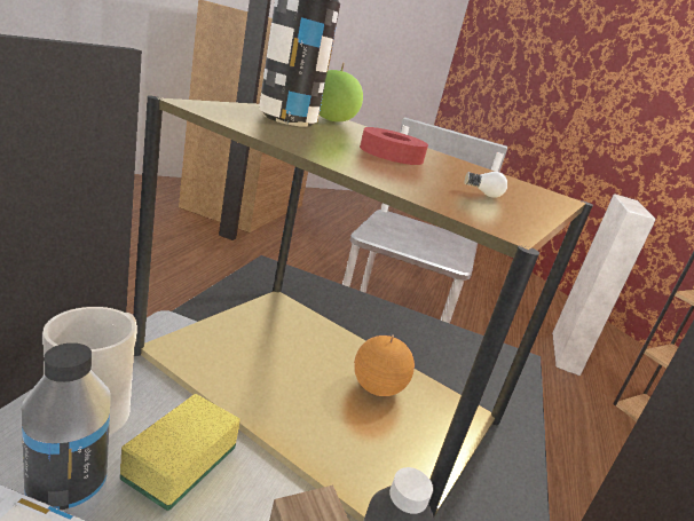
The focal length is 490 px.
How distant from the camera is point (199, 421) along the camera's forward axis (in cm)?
48.1

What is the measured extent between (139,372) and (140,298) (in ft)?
0.284

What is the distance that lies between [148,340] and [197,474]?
234mm

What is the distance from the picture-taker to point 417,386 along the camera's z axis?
649mm

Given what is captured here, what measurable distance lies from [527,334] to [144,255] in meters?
0.449

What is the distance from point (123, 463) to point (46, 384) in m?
0.115

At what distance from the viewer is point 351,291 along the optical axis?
2.879 feet

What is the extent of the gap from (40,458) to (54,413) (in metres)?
0.041

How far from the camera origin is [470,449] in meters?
0.562

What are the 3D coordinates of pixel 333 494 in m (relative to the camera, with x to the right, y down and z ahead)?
(-0.010, 0.198, 0.421)

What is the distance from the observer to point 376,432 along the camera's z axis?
55.8 cm

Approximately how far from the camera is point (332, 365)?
65.3cm

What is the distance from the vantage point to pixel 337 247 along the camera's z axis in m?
2.764

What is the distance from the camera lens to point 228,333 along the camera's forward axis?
67.0cm

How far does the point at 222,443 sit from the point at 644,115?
2.747 meters

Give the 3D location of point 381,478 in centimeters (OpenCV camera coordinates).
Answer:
(3.7, 22.2, 50.1)

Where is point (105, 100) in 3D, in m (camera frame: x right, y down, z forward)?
(-0.411, -0.276, 0.859)

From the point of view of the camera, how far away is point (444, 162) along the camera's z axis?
0.536 meters
